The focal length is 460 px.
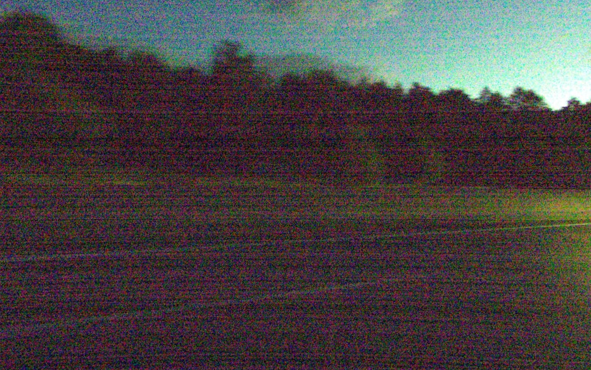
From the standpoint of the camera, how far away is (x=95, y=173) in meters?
32.3

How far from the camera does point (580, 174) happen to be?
7243 cm

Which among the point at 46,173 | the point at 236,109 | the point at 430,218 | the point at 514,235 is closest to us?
the point at 514,235

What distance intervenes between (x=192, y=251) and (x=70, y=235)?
8.13 feet

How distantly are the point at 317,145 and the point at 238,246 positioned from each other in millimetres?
57999

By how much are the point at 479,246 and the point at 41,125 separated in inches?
1042

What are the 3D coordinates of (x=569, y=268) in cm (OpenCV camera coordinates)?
(466, 137, 824)

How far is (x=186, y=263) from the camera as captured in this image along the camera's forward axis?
7.40 meters

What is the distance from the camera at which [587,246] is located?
11012mm

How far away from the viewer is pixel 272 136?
66042 millimetres

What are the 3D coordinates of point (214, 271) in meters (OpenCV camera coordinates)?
(-1.24, 1.26, 6.95)

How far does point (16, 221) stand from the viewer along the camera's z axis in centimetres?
830

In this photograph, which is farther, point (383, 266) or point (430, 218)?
point (430, 218)

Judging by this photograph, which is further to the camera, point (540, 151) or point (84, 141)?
point (540, 151)

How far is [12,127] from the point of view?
2696 centimetres

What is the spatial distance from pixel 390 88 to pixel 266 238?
72774 millimetres

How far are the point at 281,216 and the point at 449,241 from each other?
4002 mm

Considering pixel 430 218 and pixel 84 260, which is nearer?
pixel 84 260

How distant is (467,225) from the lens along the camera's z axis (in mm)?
15219

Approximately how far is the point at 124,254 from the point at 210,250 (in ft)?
5.15

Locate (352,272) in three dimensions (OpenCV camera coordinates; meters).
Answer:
(0.89, 1.32, 7.33)

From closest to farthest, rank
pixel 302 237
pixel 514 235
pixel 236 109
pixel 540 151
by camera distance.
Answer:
pixel 302 237 < pixel 514 235 < pixel 236 109 < pixel 540 151

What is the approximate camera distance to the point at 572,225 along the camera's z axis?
15884 mm
